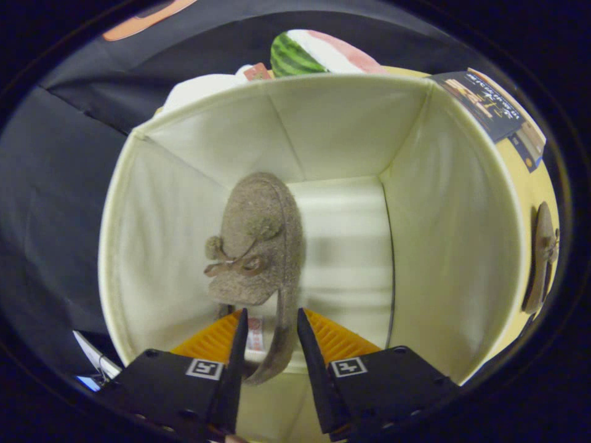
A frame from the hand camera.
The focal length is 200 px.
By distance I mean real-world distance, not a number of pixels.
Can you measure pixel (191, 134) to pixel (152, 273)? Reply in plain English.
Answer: 116 mm or so.
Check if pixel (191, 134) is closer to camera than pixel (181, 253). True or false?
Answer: true
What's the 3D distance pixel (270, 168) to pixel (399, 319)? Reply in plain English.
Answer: About 217 mm apart.
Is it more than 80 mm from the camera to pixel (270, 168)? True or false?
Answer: true
